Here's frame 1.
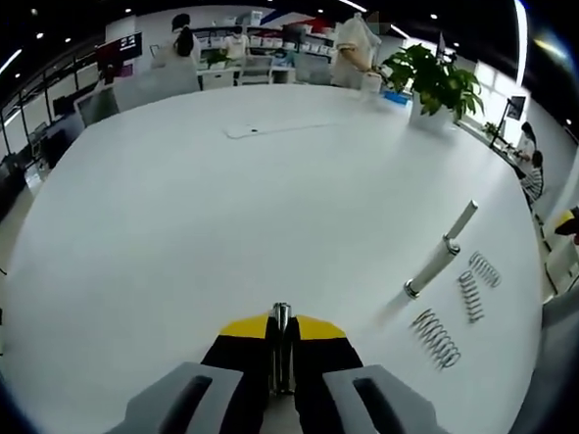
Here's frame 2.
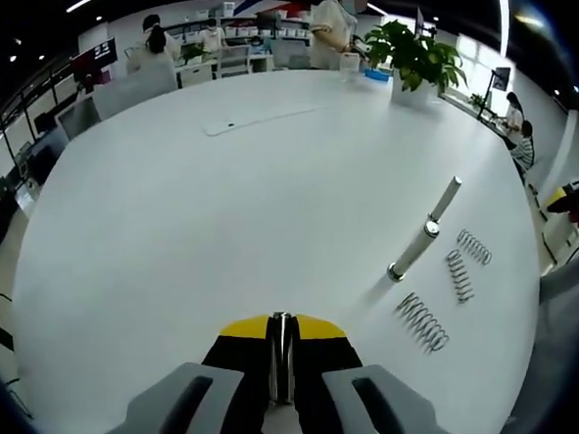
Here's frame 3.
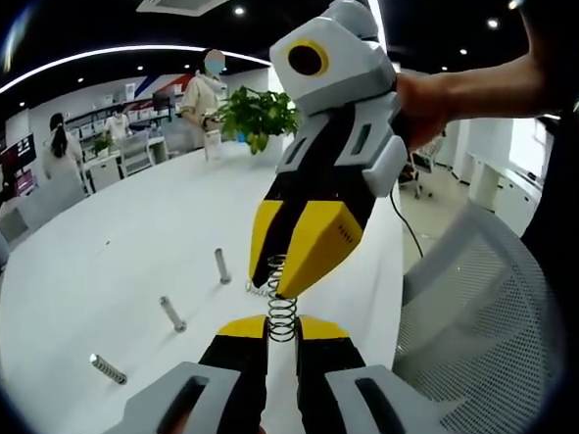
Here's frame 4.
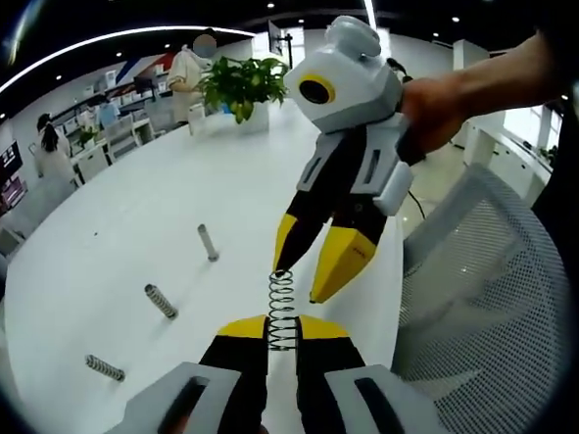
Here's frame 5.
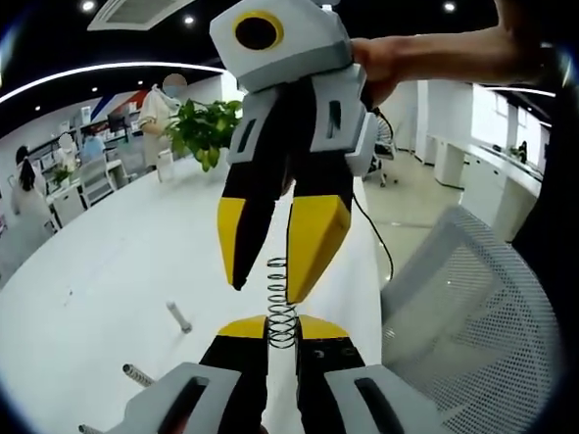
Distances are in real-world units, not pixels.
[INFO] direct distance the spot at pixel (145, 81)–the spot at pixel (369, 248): 6.832 m
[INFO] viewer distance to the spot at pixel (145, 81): 3.911 m
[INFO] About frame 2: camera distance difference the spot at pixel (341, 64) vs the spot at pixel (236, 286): 0.532 m
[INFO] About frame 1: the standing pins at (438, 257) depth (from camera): 0.113 m
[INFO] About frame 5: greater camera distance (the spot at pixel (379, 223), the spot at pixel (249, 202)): the spot at pixel (379, 223)
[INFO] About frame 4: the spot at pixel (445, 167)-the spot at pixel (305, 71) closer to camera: the spot at pixel (305, 71)
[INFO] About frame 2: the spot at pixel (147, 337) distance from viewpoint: 0.106 m
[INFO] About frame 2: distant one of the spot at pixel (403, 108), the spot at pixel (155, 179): the spot at pixel (403, 108)
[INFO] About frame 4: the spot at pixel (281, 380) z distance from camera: 0.150 m
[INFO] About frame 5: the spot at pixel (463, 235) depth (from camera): 0.176 m
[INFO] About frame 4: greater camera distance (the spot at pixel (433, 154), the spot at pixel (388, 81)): the spot at pixel (433, 154)
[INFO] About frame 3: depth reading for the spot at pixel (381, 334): 0.208 m
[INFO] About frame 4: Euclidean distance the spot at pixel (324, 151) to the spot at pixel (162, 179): 0.513 m
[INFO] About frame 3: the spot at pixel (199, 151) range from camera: 1.195 m
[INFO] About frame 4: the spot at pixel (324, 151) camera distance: 0.164 m
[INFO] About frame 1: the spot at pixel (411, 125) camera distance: 0.594 m
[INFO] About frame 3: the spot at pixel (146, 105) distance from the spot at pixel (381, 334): 6.089 m
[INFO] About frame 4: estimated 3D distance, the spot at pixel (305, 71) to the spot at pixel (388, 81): 0.057 m
